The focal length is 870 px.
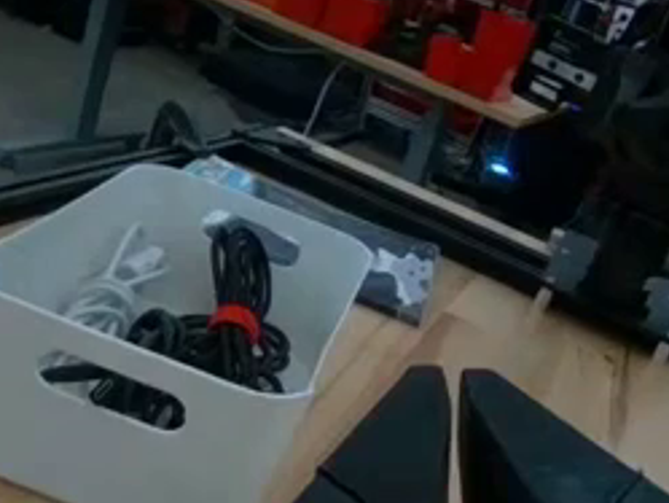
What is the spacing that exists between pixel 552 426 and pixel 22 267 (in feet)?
1.106

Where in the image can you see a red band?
(235, 316)

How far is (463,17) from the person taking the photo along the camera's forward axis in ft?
8.239

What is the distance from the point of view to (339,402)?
0.484 metres

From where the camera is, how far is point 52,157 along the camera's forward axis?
10.287 ft

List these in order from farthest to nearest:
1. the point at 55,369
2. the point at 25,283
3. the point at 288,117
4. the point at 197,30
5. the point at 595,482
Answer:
the point at 197,30
the point at 288,117
the point at 25,283
the point at 55,369
the point at 595,482

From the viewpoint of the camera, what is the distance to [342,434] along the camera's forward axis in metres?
0.453

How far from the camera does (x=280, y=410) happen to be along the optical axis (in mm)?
315

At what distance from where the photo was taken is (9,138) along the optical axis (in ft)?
10.502

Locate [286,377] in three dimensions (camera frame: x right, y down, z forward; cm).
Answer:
(-2.5, 6.8, 47.1)

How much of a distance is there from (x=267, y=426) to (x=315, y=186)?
1.687 ft

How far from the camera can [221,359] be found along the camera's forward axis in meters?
0.372

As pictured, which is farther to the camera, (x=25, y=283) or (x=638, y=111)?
(x=638, y=111)

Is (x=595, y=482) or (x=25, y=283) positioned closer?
(x=595, y=482)

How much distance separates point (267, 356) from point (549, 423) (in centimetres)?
32.1

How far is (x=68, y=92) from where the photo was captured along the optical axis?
154.49 inches

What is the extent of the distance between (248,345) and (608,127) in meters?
0.272

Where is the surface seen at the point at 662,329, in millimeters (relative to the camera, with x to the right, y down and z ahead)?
(276, 66, 714)
